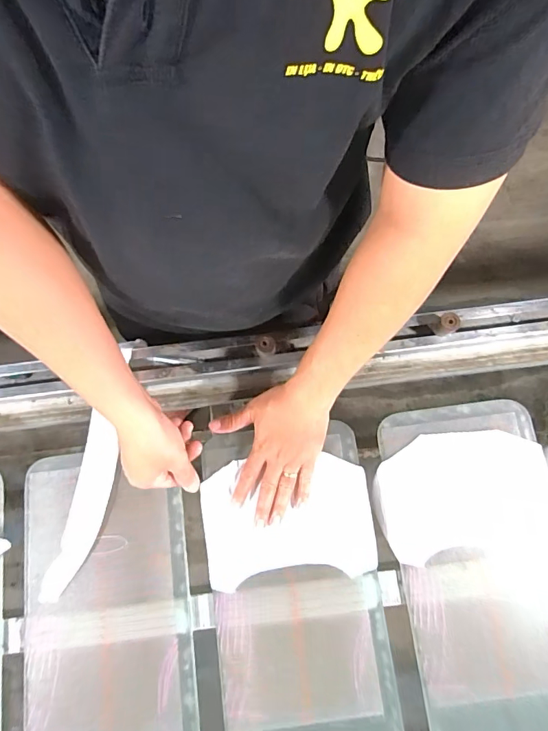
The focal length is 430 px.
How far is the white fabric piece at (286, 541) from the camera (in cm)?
53.6
